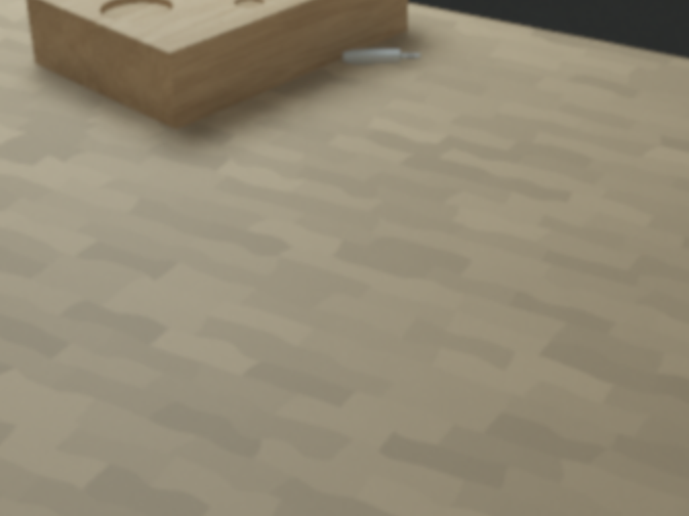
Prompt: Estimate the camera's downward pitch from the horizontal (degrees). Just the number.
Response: 33

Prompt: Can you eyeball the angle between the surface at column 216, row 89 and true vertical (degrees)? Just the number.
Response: 0

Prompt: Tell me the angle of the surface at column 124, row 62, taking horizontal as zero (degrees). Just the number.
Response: 90

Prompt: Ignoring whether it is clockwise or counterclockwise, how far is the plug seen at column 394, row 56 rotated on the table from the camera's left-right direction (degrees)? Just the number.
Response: 0

